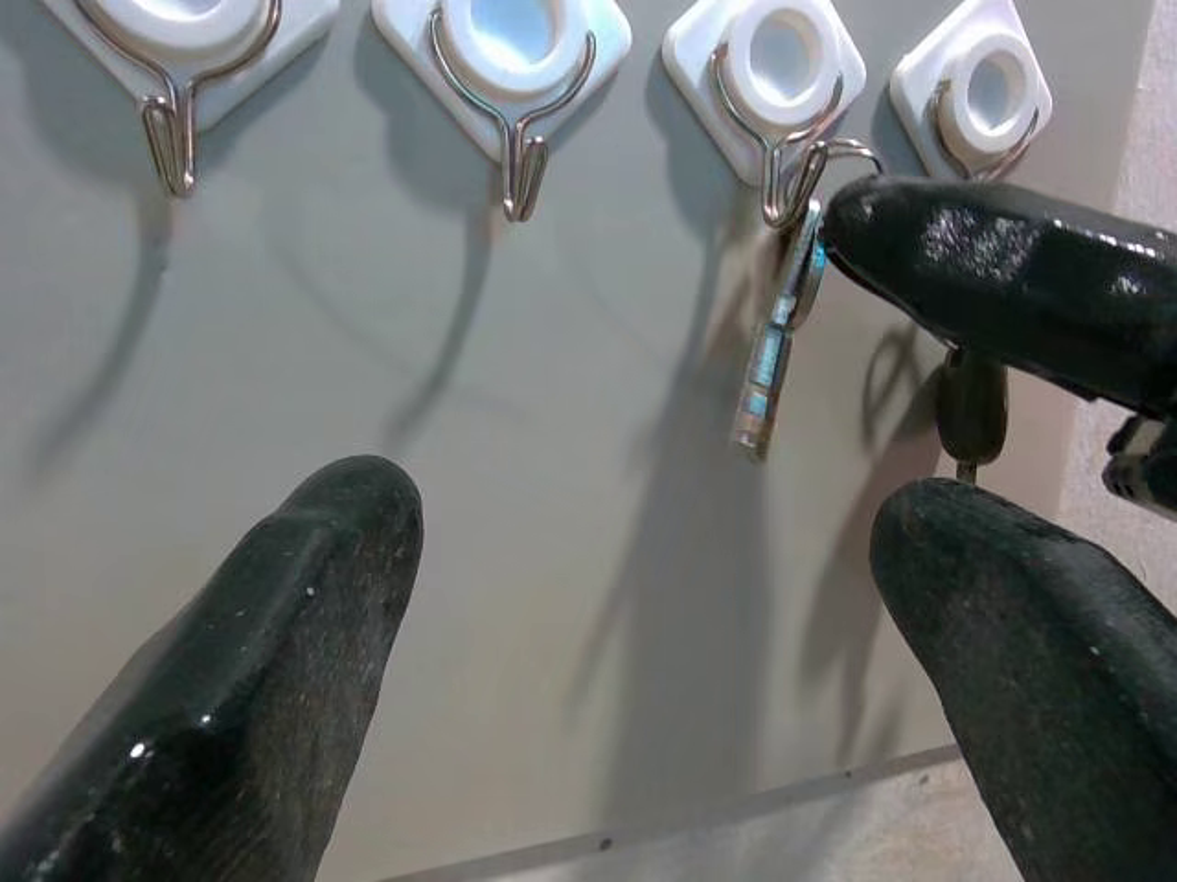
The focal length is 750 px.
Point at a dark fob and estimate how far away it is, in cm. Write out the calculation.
Pixel: (971, 410)
Endpoints: (937, 415), (1006, 415)
Apparent size = 1006 − 937 = 69 px
Real size ≈ 1.7 cm
Distance = focal length × real size / apparent size = 750 × 1.7 / 69 = 18.5 cm
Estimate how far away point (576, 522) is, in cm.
17.8
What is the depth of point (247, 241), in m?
0.139
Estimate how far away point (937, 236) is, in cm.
14.2
